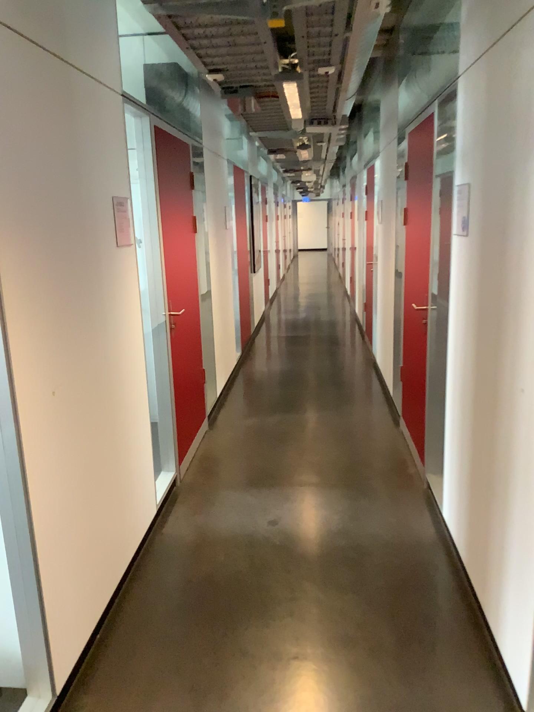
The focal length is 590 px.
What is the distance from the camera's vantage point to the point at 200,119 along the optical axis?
4.63 m

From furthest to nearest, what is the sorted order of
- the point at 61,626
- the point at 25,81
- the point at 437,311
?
the point at 437,311, the point at 61,626, the point at 25,81

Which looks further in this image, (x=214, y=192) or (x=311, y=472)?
(x=214, y=192)

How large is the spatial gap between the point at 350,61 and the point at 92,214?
1.61 meters

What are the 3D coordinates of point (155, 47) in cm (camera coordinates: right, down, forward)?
(-84, -229, 449)

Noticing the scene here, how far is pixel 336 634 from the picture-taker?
2312 mm

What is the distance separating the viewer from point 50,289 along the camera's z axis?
6.29ft

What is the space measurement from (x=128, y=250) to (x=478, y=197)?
1594mm

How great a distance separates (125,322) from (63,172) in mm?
876

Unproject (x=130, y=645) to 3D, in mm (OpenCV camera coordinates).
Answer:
(-526, 1156, 2297)

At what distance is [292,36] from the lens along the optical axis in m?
2.53

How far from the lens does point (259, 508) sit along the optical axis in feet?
10.9

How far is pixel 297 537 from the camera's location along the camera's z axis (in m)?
3.03

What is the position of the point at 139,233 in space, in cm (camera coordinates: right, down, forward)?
(-68, -61, 314)

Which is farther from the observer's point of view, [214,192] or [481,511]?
[214,192]

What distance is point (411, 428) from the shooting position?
13.4 feet

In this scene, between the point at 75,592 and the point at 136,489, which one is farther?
the point at 136,489

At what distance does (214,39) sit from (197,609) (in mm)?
2400

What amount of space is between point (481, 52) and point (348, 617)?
2217 millimetres

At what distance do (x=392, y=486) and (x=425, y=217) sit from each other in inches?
64.6

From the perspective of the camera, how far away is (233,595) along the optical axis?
257 centimetres

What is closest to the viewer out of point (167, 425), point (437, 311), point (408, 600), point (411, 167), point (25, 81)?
point (25, 81)

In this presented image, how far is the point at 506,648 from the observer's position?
6.34 ft
